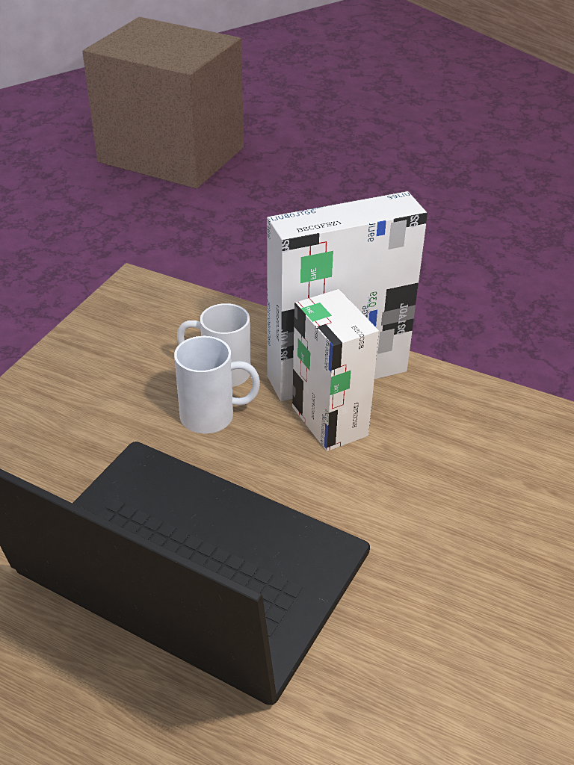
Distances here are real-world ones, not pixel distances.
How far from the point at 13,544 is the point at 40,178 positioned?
9.017ft

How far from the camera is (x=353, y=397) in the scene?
46.27 inches

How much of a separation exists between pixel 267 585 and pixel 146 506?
0.188 meters

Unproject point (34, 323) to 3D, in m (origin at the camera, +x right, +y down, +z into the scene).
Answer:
(-0.773, -0.180, 2.845)

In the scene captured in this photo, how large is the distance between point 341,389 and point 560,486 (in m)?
0.305

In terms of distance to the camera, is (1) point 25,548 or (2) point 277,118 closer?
(1) point 25,548

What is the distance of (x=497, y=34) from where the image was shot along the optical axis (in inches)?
179.32

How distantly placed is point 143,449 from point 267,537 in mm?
216

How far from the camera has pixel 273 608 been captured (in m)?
1.019

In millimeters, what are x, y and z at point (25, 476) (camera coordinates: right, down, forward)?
(-332, 119, 1178)

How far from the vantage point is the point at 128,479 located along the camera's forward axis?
115.9 cm

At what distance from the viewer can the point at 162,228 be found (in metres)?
3.258

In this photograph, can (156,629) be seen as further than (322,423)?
No

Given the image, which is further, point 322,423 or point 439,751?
point 322,423

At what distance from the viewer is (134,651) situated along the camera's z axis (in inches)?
39.07

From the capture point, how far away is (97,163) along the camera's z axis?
11.808 ft

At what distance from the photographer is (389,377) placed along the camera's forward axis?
52.31 inches

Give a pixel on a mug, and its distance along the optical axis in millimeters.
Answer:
(208,387), 1186 millimeters

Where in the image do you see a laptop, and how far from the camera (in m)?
[175,586], 0.849 m
